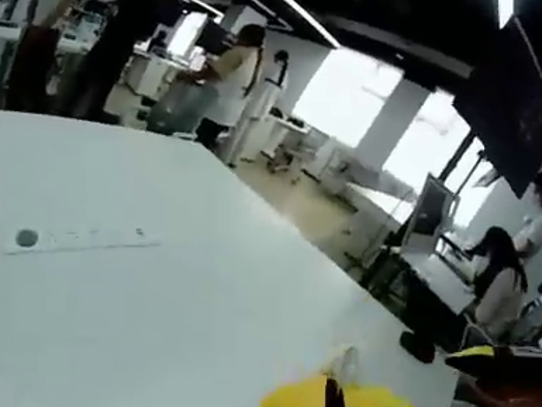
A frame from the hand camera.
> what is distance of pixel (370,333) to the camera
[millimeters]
555 mm
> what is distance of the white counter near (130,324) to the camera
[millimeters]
326 mm
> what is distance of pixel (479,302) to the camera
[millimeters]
1343 mm
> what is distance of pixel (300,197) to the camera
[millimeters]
4200 mm
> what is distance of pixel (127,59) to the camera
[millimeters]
2275 mm
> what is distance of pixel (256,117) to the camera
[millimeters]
3645 mm
